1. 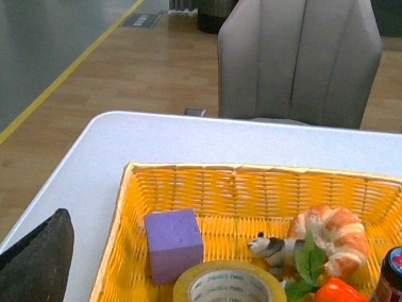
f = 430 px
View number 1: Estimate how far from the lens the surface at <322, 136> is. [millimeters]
Close to 824 mm.
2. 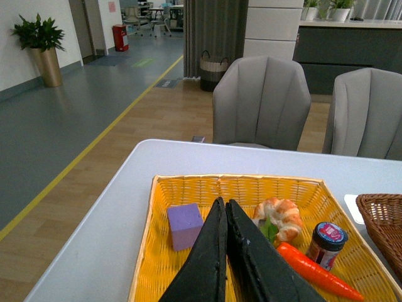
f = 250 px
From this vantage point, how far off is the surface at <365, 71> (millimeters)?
The depth is 962 mm.
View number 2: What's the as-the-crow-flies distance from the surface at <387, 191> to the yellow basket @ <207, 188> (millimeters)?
Around 471 mm.
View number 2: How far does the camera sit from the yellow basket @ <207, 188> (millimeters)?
Looks like 559 mm.
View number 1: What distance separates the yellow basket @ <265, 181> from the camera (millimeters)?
The yellow basket @ <265, 181> sits about 573 mm away.
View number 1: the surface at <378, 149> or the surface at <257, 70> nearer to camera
The surface at <378, 149> is closer.
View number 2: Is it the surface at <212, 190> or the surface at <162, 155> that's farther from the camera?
The surface at <162, 155>.
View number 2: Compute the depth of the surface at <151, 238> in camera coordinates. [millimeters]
Somewhere near 435 mm.
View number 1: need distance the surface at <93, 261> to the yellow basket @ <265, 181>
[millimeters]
Best guess: 245 mm.
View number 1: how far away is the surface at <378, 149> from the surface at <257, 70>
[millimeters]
Roughly 409 mm in a straight line.
